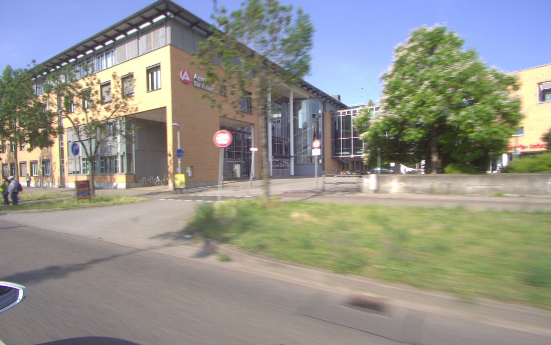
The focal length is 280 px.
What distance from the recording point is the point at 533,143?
34692 mm

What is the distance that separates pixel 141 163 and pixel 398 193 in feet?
77.6

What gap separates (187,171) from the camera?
28786mm

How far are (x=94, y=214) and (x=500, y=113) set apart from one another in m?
18.7

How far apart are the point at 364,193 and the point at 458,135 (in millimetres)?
7122

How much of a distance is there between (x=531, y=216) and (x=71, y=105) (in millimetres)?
19565

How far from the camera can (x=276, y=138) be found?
1986 inches

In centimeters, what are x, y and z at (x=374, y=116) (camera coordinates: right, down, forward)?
(714, -429, 2045)

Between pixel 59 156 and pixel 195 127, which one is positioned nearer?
pixel 195 127

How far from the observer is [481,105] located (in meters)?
13.2

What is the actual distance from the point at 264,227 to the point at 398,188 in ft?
30.3

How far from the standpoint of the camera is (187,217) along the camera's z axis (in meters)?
9.35

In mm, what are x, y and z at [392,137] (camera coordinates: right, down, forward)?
(7589, -2505, 18404)

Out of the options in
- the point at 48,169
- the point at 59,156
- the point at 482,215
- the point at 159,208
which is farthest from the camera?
the point at 48,169

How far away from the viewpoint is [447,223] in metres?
6.75

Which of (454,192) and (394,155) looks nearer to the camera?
(454,192)

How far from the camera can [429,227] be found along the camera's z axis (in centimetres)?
647

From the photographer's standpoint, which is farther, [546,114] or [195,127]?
[546,114]

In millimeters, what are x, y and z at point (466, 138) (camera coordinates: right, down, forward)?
(10988, -2169, 16275)

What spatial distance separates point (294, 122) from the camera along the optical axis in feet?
162

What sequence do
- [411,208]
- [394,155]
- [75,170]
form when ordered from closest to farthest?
[411,208] → [394,155] → [75,170]

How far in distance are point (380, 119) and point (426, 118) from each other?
312cm

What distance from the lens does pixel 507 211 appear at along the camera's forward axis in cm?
770
